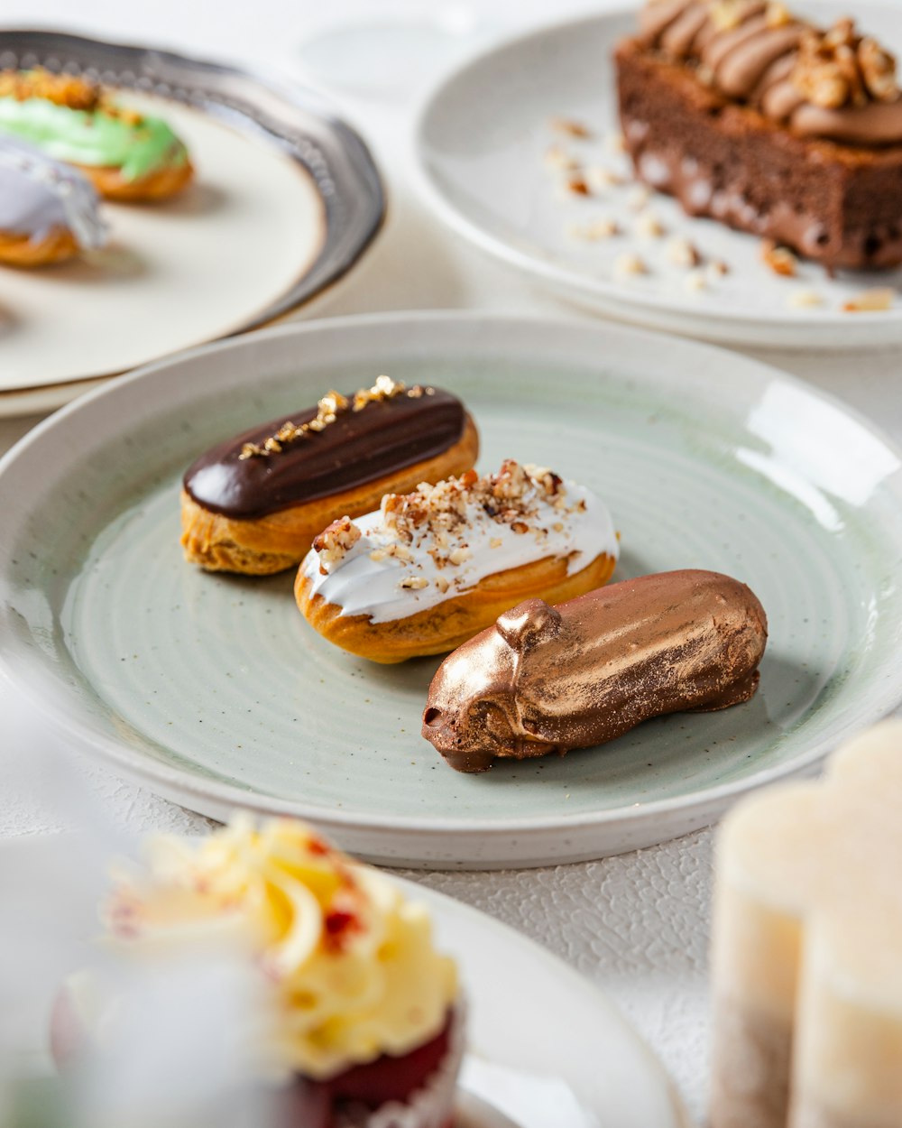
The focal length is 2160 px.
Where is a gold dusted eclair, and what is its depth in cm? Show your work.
Location: (595, 669)
Opposite edges: (423, 720), (765, 618)
Size in the image = sqrt((765 - 423)^2 + (720 - 618)^2) = 357 px
True size: about 9.3 cm
Depth = focal length * true size / size in the image = 2160 * 9.3 / 357 = 56.3 cm
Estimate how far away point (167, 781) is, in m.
0.525
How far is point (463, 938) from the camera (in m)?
0.475
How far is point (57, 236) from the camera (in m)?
0.802
